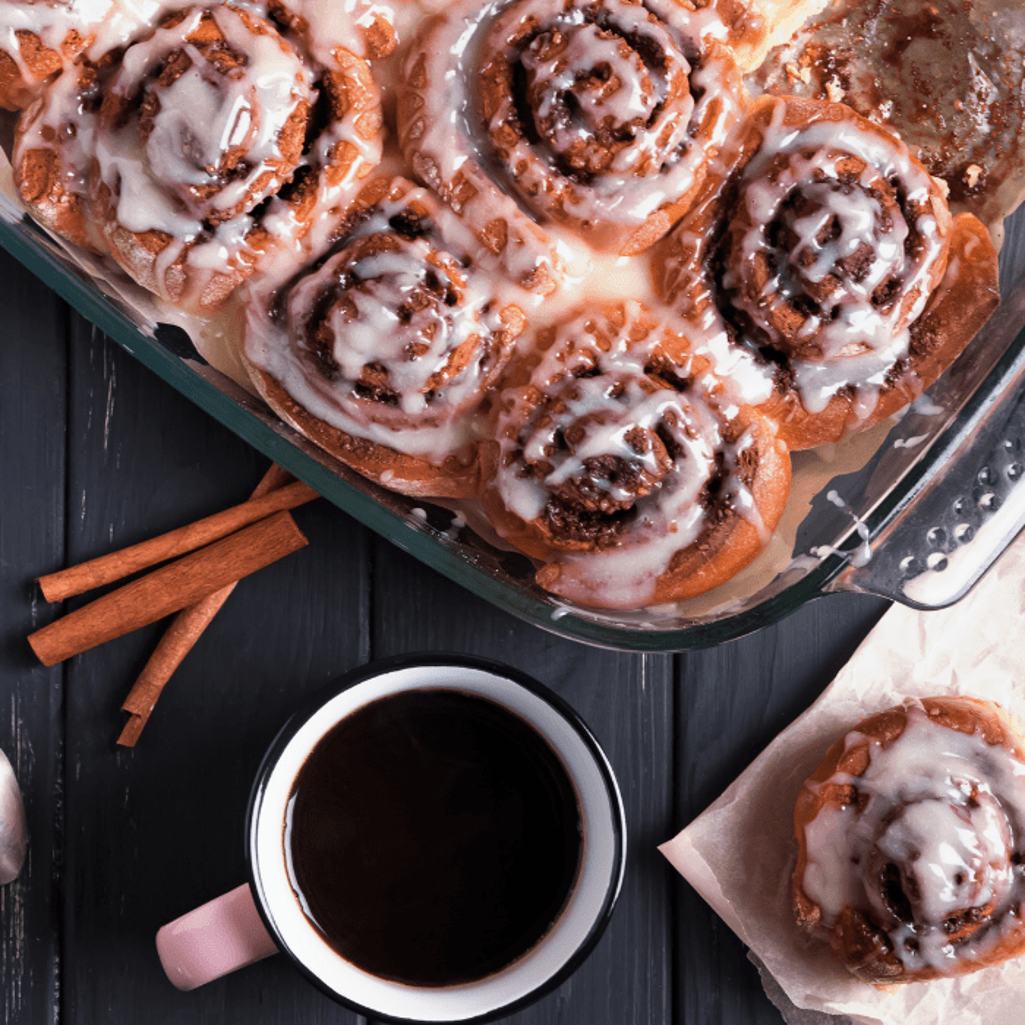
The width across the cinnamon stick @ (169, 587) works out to 0.4 inches.
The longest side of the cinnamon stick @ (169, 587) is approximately 2.9 inches.
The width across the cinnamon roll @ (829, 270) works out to 2.8 inches.
